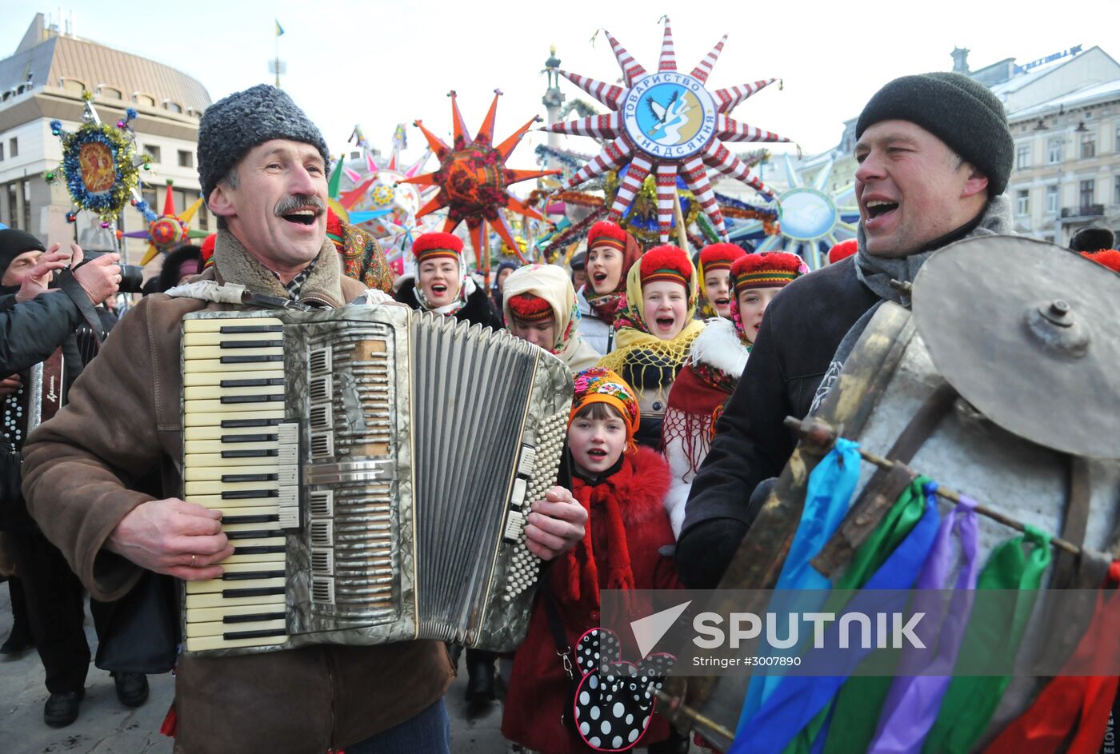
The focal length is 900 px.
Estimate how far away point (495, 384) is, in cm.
153.5
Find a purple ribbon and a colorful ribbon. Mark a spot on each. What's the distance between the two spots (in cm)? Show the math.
Purple ribbon: pixel (934, 632), depth ≈ 109.4 cm
Colorful ribbon: pixel (808, 545), depth ≈ 112.1 cm
Difference across the image ≈ 17.7 cm
Depth difference = 112.1 - 109.4 = 2.7 cm
Distance = √(difference across the image² + depth difference²) = √(17.7² + 2.7²) = 17.9 cm
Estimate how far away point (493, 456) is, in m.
1.525
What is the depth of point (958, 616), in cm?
108.4
